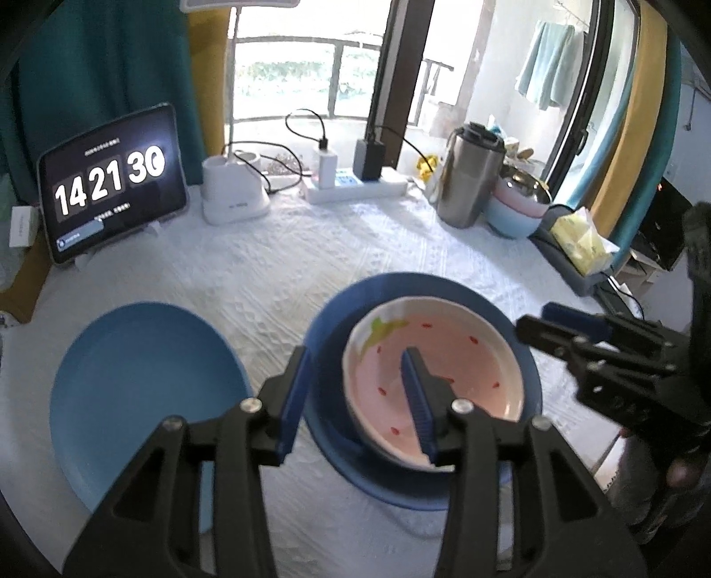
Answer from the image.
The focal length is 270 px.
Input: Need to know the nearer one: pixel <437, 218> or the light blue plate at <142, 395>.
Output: the light blue plate at <142, 395>
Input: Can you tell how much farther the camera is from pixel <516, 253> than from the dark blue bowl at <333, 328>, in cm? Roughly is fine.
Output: 22 centimetres
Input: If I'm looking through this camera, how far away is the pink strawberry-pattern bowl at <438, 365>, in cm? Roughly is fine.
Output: 20 centimetres
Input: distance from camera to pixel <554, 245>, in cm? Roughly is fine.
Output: 40 centimetres
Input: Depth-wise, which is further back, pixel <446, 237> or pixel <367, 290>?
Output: pixel <446, 237>
